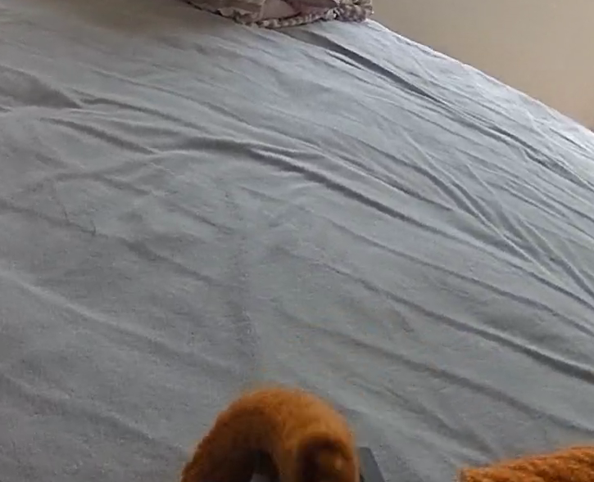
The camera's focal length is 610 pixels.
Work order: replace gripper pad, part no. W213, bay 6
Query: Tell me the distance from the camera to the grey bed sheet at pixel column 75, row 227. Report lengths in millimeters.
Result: Approximately 313 mm
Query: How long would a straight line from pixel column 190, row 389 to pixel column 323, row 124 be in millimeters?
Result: Approximately 369 mm
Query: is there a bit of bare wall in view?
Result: Yes, at the top right.
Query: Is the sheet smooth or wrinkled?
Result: The sheet is wrinkled, with creases running across it.
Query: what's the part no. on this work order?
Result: W213
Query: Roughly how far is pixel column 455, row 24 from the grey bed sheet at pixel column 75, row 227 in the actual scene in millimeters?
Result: Approximately 2016 mm
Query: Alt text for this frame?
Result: Fuzzy orange-brown items at the bottom edge of a view across a bed.
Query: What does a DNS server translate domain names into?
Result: IP addresses
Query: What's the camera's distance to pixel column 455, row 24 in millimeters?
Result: Approximately 2047 mm
